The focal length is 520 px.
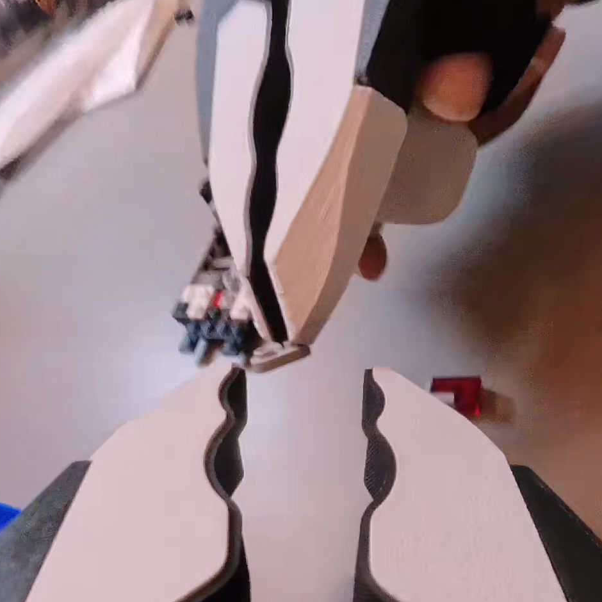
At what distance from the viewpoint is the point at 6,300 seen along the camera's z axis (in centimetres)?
33.4

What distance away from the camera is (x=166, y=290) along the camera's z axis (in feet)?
0.90

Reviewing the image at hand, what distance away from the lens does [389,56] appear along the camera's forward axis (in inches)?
4.46

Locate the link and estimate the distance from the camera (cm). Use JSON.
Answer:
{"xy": [278, 356], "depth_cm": 13.2}

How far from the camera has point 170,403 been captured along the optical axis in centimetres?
10.5

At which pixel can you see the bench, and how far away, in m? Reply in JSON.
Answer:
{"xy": [66, 326], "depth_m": 0.291}

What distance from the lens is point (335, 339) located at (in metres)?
0.21

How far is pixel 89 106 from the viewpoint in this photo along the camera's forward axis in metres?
0.45

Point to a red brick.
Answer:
(458, 394)

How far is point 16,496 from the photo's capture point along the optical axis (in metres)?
0.23

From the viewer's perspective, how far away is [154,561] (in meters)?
0.07
